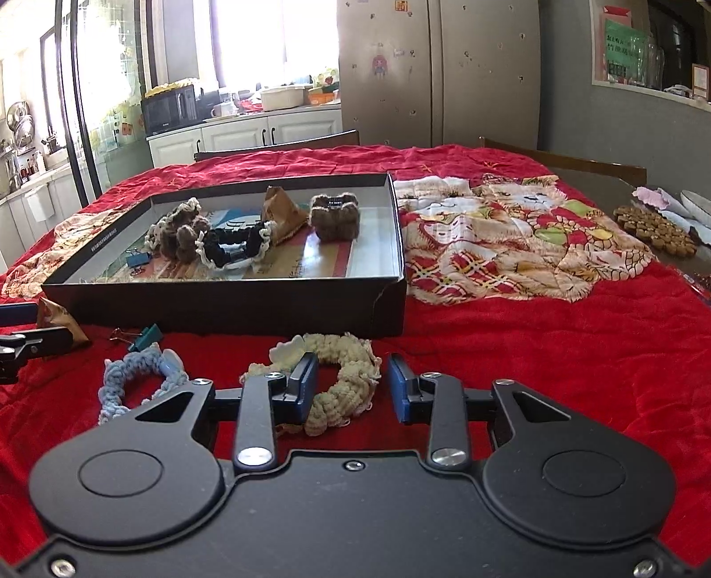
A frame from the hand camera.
Q1. Is the teal binder clip at [149, 335] out past 14 cm from the camera? True or false?
A1. true

Q2. Which is at less depth: the spot at pixel [209, 253] or the black shallow box at [230, 307]?
A2. The black shallow box at [230, 307], by the look of it.

Q3. Checking: how far is the light blue scrunchie at [131, 373] from my camera right now? Round it.
A3. Approximately 16 cm.

Q4. What's the distance to the red quilted cloth at [554, 337] from the camera position? Round it.
A4. I'd say 18 cm.

Q5. Distance of the cream scrunchie at [337, 377] from the lens? Round it.
A5. It's 16 cm away.

Q6. Distance of the spot at pixel [351, 411] from the lens? Round it.
A6. I'd say 15 cm.

Q7. Tell me if the spot at pixel [557, 265] is beyond 10 cm from the camera. True or false?
A7. true

